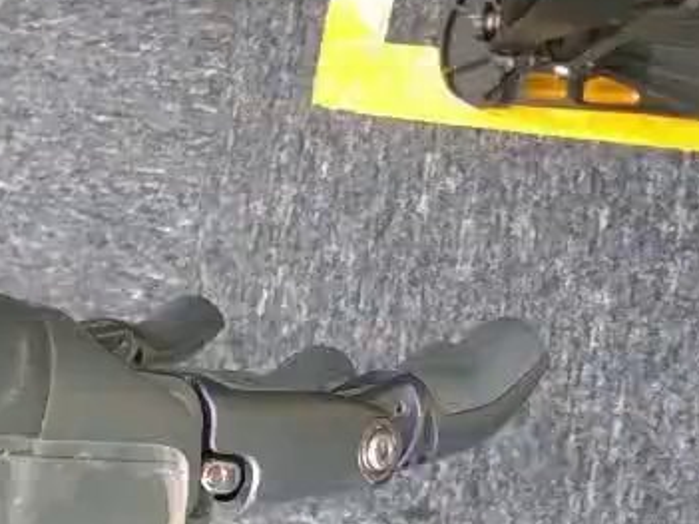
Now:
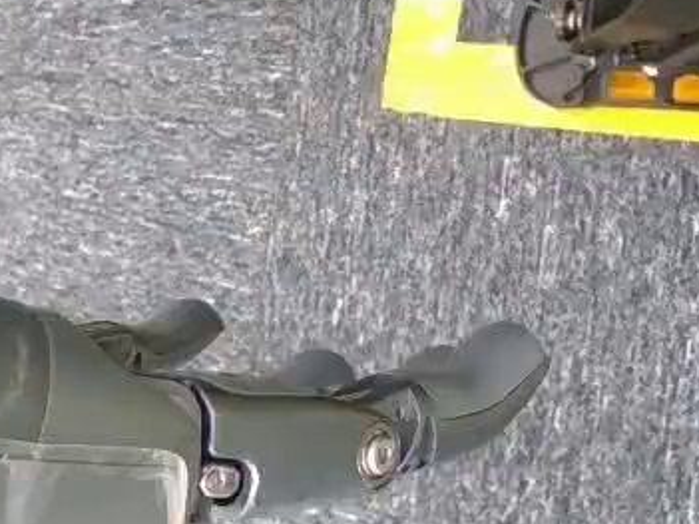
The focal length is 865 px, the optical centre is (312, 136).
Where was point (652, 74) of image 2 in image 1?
[564, 74]
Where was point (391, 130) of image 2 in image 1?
[320, 126]
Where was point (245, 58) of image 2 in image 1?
[181, 55]
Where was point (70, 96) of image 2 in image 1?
[6, 88]
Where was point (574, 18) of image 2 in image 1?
[493, 19]
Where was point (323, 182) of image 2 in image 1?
[253, 176]
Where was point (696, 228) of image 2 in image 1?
[602, 222]
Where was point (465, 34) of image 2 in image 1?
[393, 36]
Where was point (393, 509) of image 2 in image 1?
hidden
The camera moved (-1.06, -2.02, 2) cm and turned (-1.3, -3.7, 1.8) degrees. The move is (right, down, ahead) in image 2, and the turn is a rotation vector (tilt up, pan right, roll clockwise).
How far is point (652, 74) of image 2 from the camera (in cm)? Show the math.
In image 1: (564, 74)
Lens distortion: small
Without the rotation = (564, 74) rotated by (1.3, 3.7, -1.8) degrees = (624, 44)
Parallax in y = 44 - 74 = -30 px
Pixels from centre = 44 - 136 = -92 px
Depth = (focal length × move down - pixels from centre × move ahead) / parallax = (865 × (-2.02) - (-92) × 2) / (-30) = (-1747.3 - (-184)) / (-30) = -1563.3 / (-30) = 52.1 cm
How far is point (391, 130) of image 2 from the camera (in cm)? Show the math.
In image 1: (320, 126)
Lens distortion: small
Without the rotation = (320, 126) rotated by (1.3, 3.7, -1.8) degrees = (375, 105)
Parallax in y = 105 - 130 = -25 px
Pixels from centre = 105 - 136 = -31 px
Depth = (focal length × move down - pixels from centre × move ahead) / parallax = (865 × (-2.02) - (-31) × 2) / (-25) = (-1747.3 - (-62)) / (-25) = -1685.3 / (-25) = 67.4 cm
